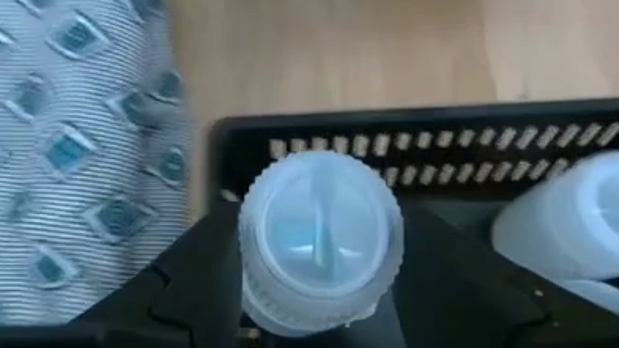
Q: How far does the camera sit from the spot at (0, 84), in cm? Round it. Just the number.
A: 17
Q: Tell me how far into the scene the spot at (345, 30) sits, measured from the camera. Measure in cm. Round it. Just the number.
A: 23
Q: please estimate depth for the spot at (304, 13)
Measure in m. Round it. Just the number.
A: 0.24
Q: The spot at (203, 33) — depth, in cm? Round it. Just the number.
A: 23
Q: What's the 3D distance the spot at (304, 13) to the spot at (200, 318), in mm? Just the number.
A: 196
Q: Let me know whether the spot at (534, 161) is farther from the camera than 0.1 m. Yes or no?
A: Yes
